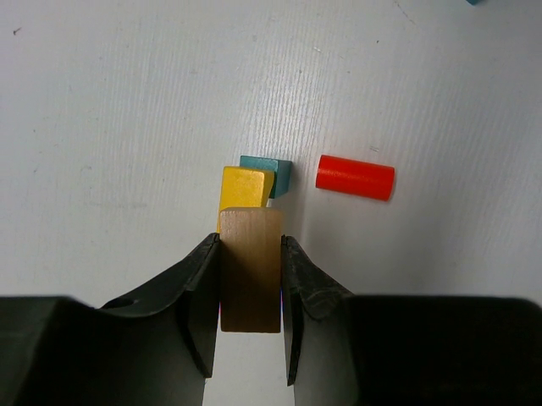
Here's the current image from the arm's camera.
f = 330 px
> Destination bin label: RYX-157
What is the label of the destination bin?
The destination bin label is RYX-157.
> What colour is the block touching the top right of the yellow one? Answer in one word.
Teal
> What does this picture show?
A black gripper is around a plain wooden block above a pale surface, with a few brightly coloured pieces nearby.
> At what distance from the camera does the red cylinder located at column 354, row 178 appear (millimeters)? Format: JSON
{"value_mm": 224}
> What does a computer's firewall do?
A firewall monitors network traffic and blocks connections that its rules don't allow.
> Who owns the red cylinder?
Can't tell from the photo.
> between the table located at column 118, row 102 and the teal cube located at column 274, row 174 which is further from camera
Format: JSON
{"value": "table"}
